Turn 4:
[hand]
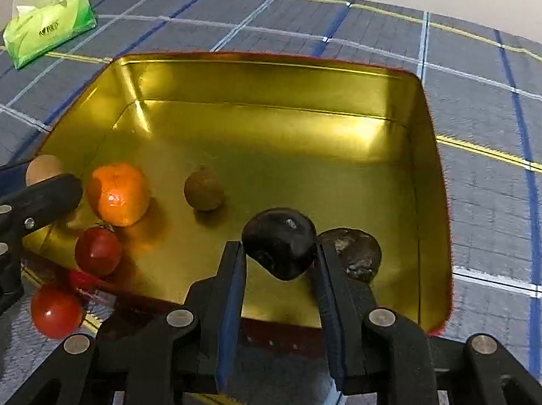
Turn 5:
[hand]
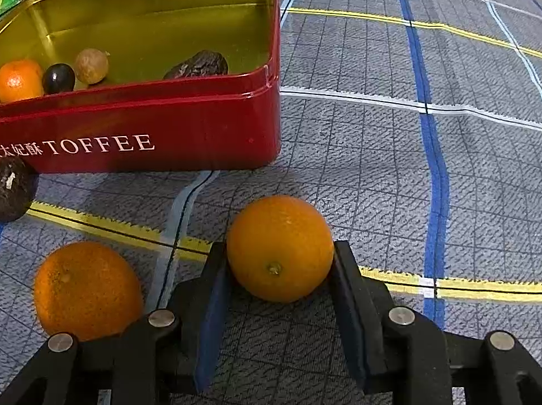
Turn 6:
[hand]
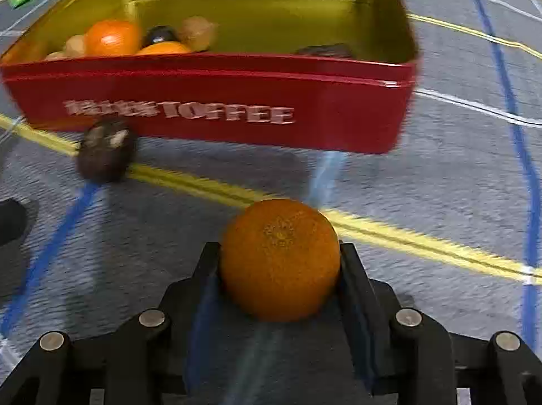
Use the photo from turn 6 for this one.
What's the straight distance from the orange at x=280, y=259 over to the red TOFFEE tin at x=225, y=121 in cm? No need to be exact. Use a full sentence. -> distance from the orange at x=280, y=259 to the red TOFFEE tin at x=225, y=121 is roughly 8 centimeters
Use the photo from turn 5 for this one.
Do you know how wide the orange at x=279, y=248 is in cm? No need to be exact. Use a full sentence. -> The orange at x=279, y=248 has a width of 3 centimeters.
